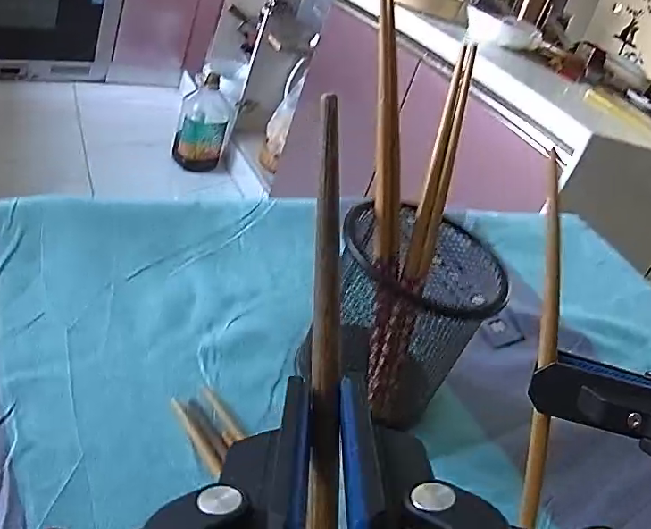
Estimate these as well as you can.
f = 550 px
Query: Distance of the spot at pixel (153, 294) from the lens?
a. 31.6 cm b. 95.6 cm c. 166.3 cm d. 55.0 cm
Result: a
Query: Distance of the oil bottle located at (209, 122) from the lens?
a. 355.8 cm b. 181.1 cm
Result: b
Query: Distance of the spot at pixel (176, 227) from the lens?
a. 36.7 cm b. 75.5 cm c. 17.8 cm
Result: a
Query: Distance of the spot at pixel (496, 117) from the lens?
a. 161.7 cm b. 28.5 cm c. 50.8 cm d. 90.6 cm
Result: d
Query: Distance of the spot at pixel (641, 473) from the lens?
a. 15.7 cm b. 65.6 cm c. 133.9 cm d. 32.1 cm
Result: d
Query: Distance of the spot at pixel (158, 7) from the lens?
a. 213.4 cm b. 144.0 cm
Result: a
